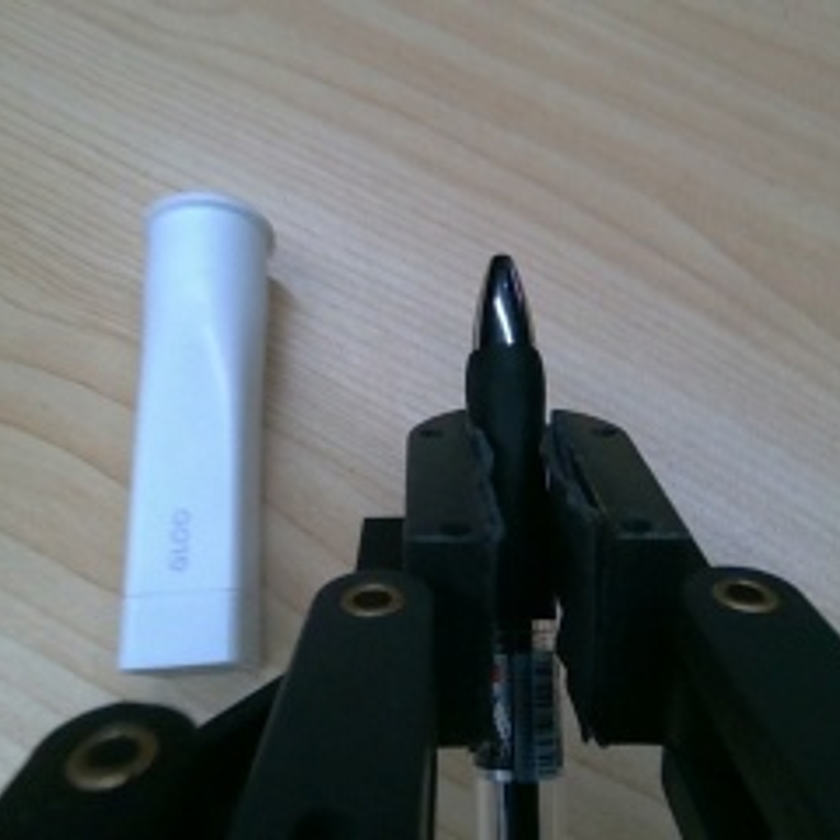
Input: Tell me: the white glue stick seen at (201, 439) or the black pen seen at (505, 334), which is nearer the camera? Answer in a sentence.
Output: For the white glue stick seen at (201, 439) versus the black pen seen at (505, 334), closer to the camera is the black pen.
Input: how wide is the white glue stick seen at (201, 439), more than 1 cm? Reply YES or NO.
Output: YES.
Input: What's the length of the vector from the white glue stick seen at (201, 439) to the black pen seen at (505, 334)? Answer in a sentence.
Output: Measured in 3D, the distance from the white glue stick seen at (201, 439) to the black pen seen at (505, 334) is 6.1 cm.
